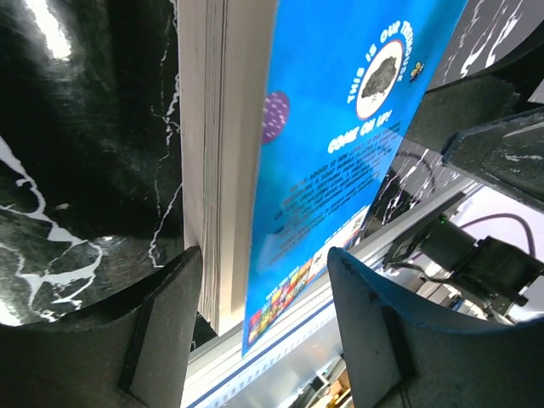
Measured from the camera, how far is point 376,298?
0.087 metres

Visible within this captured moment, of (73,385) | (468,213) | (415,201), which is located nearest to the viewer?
(73,385)

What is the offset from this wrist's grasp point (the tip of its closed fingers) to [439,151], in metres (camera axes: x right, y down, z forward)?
(0.107, -0.055, 0.060)

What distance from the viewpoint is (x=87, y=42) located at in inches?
3.19

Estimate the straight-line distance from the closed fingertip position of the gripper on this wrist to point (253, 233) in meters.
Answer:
0.039

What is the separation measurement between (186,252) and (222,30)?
0.081 m

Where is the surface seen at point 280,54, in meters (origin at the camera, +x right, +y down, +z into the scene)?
(0.002, -0.036, 0.078)

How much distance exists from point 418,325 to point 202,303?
110mm

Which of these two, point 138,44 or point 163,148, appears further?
point 163,148

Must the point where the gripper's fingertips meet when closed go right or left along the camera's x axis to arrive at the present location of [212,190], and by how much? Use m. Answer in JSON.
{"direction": "left", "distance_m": 0.018}

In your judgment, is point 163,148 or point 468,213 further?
point 468,213

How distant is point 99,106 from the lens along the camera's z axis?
9.2 cm

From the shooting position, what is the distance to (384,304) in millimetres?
82

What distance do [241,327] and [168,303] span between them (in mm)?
195

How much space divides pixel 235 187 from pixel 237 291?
58mm

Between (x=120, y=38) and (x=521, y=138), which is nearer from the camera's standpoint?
(x=120, y=38)

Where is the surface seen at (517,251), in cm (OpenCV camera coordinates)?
(31.0, 5.6, 41.6)

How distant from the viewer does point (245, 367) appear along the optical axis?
1.107 feet

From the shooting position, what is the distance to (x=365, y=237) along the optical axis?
1.125 ft

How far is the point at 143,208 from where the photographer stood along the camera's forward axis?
0.125 m

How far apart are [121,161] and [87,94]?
0.080 feet

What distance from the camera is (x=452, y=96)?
0.194 metres

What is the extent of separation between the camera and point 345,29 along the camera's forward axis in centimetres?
8.9

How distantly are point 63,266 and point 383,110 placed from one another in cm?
13.8

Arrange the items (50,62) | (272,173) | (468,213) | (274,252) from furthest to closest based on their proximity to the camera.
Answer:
(468,213), (274,252), (272,173), (50,62)

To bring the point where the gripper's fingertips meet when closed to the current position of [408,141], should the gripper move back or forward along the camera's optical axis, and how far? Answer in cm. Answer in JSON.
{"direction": "forward", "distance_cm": 11.0}

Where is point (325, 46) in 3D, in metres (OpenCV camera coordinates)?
(0.014, -0.042, 0.087)
